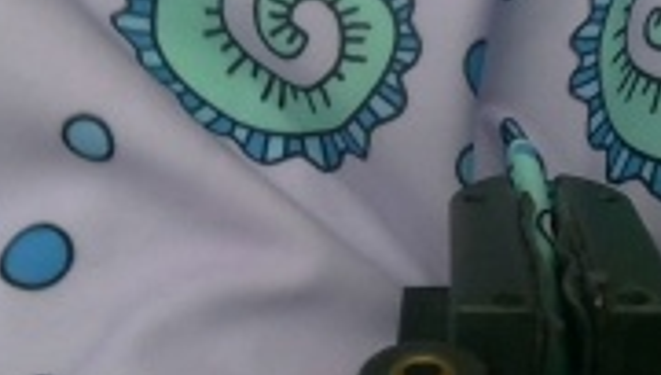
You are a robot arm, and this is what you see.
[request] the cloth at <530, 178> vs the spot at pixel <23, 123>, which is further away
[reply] the spot at pixel <23, 123>
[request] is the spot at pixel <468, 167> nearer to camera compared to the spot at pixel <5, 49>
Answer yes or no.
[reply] yes
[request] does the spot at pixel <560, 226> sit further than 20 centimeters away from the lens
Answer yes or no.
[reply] no
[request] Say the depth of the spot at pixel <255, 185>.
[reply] 15.5 centimeters
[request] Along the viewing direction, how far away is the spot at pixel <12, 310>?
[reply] 14.7 centimeters
